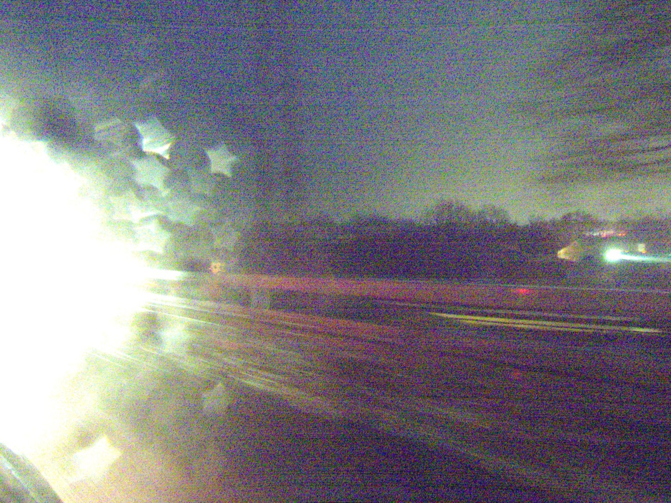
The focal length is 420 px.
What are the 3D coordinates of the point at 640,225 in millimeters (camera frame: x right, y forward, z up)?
(4796, 6478, 392)

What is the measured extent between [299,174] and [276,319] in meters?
7.55

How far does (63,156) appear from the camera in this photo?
3490 centimetres

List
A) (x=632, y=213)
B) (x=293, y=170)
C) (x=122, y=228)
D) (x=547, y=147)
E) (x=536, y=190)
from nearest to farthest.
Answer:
1. (x=632, y=213)
2. (x=547, y=147)
3. (x=536, y=190)
4. (x=293, y=170)
5. (x=122, y=228)

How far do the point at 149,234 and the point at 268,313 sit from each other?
21452 mm

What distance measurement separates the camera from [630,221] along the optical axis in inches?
256

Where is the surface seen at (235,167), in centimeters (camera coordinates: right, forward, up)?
(-67, 280, 54)

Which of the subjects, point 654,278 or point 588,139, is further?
point 588,139

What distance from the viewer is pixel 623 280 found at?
2891mm

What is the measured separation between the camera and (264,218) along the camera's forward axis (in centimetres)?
1933

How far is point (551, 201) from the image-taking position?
30.3ft

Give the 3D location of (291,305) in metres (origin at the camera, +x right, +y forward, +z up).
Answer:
(-1.88, 17.89, -2.25)

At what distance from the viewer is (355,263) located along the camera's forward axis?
74756 millimetres

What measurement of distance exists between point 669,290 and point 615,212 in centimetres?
544

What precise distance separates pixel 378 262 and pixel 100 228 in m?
46.4

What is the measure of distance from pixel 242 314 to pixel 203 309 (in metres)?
2.64

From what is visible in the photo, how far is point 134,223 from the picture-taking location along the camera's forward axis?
31.8 m

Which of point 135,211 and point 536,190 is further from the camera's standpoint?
point 135,211

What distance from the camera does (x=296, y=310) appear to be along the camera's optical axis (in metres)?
16.7

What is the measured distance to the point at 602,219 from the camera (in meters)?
7.53

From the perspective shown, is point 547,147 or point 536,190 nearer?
point 547,147

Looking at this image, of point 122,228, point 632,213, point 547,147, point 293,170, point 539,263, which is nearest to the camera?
point 632,213

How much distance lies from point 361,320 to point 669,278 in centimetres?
1300
